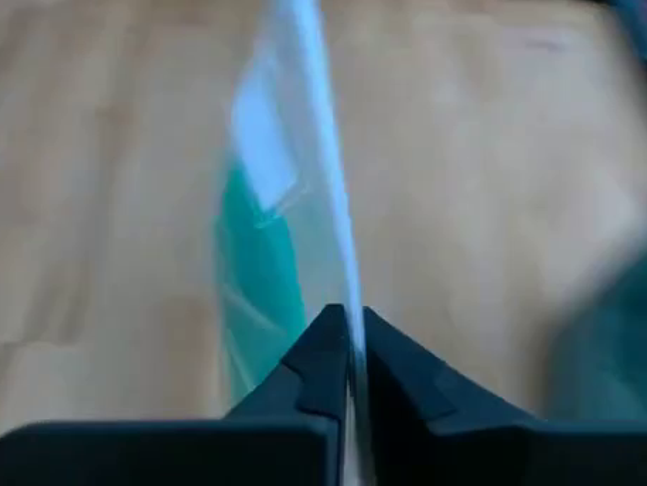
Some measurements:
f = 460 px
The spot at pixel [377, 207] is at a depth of 33.2 cm.
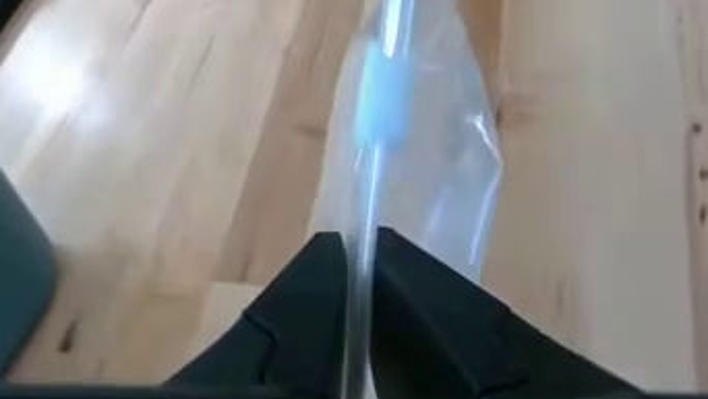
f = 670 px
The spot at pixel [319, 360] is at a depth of 6.6 cm.
